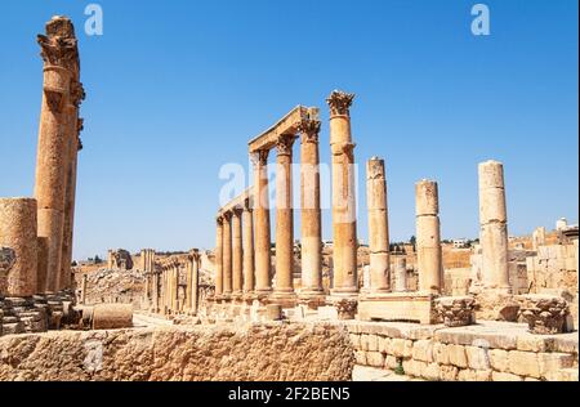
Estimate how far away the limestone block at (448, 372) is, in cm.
961.7
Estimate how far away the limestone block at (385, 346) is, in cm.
1159.4
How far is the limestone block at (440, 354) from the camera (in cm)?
989.5
